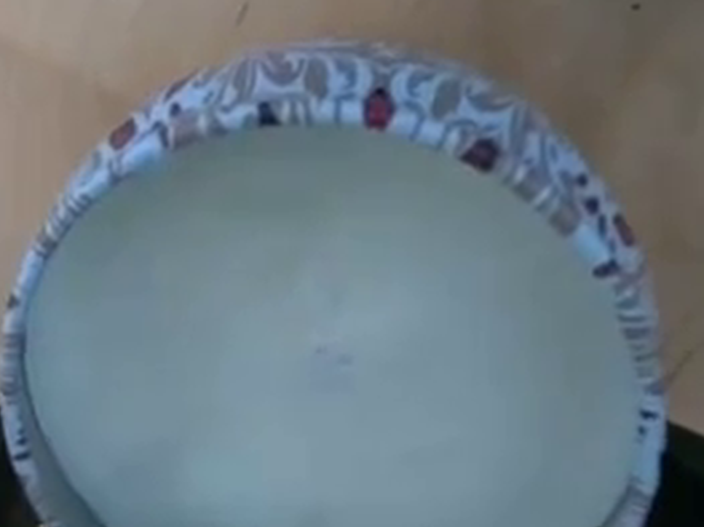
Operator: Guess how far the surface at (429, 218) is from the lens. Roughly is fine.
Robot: 78 mm, roughly.
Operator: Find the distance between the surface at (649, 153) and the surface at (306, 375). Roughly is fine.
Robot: Close to 47 mm.
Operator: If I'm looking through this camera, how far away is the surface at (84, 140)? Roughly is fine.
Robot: Approximately 104 mm.
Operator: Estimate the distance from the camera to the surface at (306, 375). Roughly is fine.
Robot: It's about 86 mm away.
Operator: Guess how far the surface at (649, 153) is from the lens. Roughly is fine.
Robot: 102 mm or so.
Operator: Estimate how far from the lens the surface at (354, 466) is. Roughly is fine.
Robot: Roughly 89 mm.
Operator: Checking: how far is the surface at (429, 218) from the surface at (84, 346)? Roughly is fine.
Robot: ~35 mm
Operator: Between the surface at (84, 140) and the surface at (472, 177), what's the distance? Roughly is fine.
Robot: I get 52 mm.
